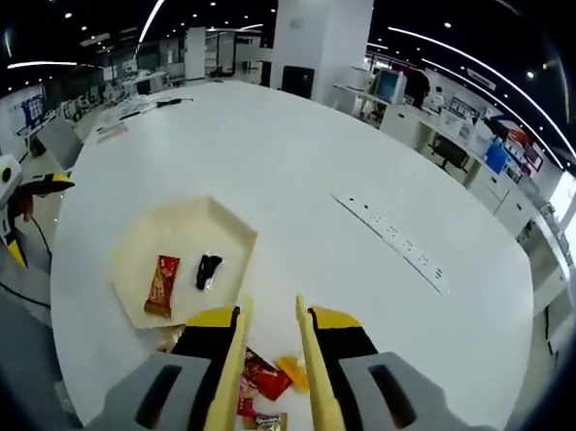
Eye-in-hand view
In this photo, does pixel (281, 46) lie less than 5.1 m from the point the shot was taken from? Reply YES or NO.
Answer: YES
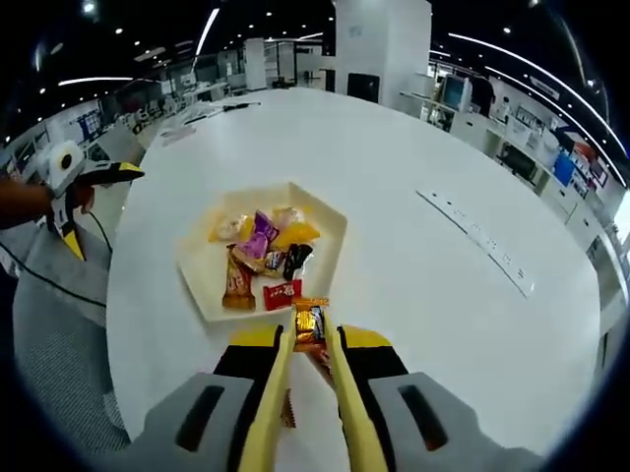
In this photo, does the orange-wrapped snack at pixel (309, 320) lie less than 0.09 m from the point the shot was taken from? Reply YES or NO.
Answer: NO
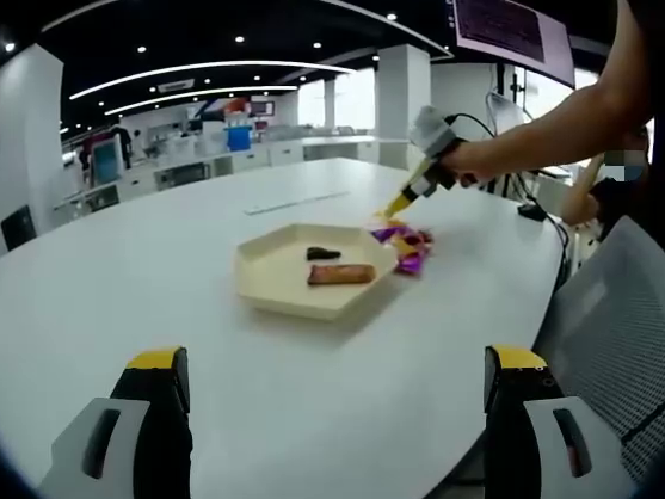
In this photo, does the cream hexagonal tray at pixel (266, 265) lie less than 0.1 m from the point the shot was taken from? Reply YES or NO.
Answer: NO
